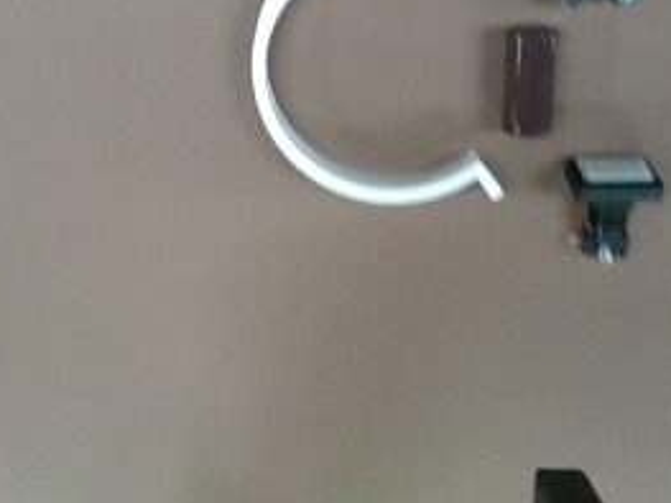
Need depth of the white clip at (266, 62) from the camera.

Roughly 56.9 cm.

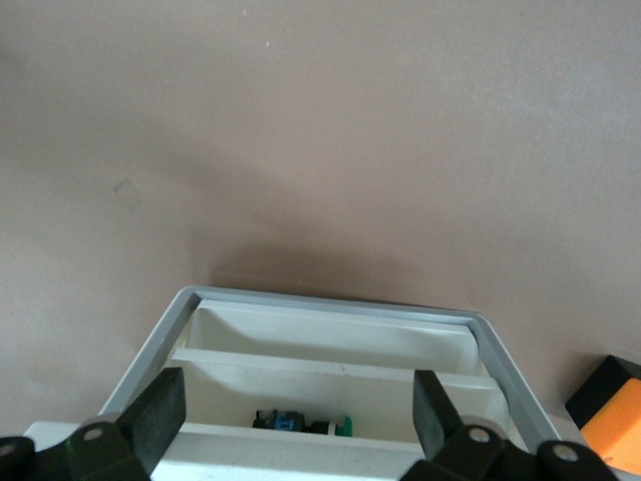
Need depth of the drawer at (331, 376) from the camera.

Roughly 29.0 cm.

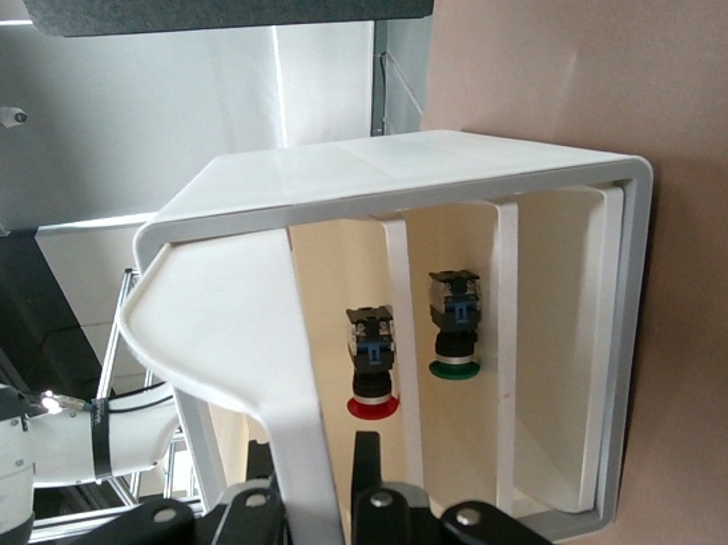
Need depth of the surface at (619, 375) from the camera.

Roughly 34.1 cm.

